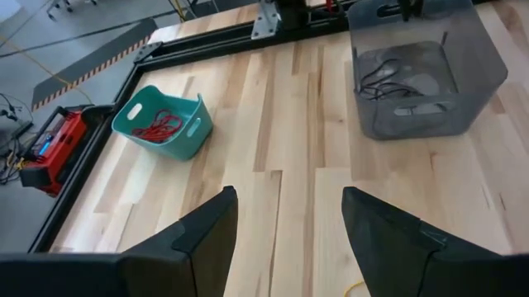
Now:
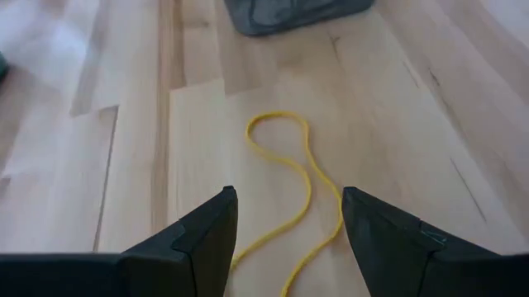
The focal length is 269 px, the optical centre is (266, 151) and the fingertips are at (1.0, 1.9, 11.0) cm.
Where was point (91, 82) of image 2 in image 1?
[264, 149]
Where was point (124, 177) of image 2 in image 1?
[287, 221]
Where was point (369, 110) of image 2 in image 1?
[449, 215]
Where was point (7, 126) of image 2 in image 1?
[215, 169]
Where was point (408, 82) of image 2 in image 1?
[481, 201]
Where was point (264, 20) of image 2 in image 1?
[383, 129]
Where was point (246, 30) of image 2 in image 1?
[370, 134]
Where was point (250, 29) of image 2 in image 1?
[373, 133]
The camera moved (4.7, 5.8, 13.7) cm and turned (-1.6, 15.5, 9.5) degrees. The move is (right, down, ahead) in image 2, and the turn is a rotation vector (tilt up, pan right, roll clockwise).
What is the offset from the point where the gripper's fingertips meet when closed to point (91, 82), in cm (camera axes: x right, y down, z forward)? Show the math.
Match in image 1: (264, 149)
Lens distortion: small
Without the rotation = (264, 149) rotated by (1.6, -15.5, -9.5) degrees = (189, 148)
Disparity in x = 189 - 91 = 98 px
Pixels from centre = 189 - 266 = -77 px
Depth = (focal length * move right - pixels from centre * move ahead) / disparity = (269 * 4.7 - (-77) * 13.7) / 98 = (1264.3 - (-1054.9)) / 98 = 2319.2 / 98 = 23.7 cm
Right of the camera ≈ -15.7 cm
Down from the camera ≈ -6.2 cm
Offset = (right, down, depth) - fingertips = (-15.7, -6.2, 23.7) - (1.0, 1.9, 11.0) = (-16.7, -8.1, 12.7) cm
Would the fingertips close on that exact spot? no
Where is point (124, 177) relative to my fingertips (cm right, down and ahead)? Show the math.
Match in image 1: (287, 221)
Lens distortion: small
Without the rotation = (287, 221) rotated by (1.6, -15.5, -9.5) degrees = (225, 215)
Disparity in x = 225 - 124 = 101 px
Pixels from centre = 225 - 266 = -41 px
Depth = (focal length * move right - pixels from centre * move ahead) / disparity = (269 * 4.7 - (-41) * 13.7) / 101 = (1264.3 - (-561.7)) / 101 = 1826 / 101 = 18.1 cm
Right of the camera = (x - centre x) * depth / focal length = (124 - 266) * 18.1 / 269 = -9.6 cm
Down from the camera = (y - centre y) * depth / focal length = (177 - 151) * 18.1 / 269 = 1.7 cm
Offset = (right, down, depth) - fingertips = (-9.6, 1.7, 18.1) - (1.0, 1.9, 11.0) = (-10.6, -0.2, 7.1) cm
Would the fingertips close on that exact spot? no
